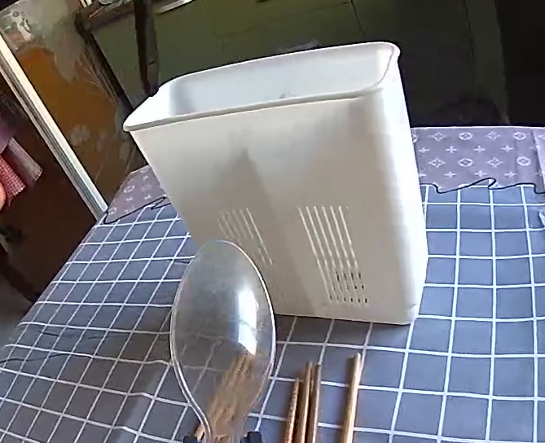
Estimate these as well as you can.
### How much distance separates the camera from the surface at (60, 131)?
I'd say 130.1 cm.

### Depth reading at the surface at (12, 231)?
I'd say 152.3 cm.

### From the camera, how far is the surface at (303, 103)?
It's 21.8 cm away.

### Going by depth from the camera, is the surface at (352, 108) the nearer one relative to the surface at (249, 215)? Return a boolean.
True

### The surface at (46, 359) nearer to the lens than the surface at (525, 282)? Return a boolean.
False

